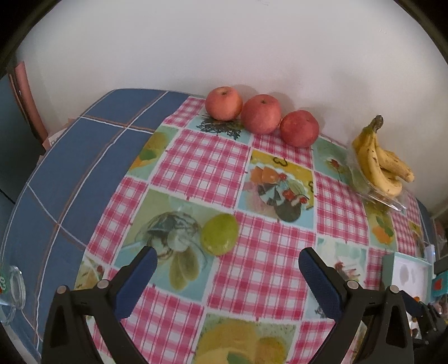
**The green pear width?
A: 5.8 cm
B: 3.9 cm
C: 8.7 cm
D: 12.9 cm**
B: 3.9 cm

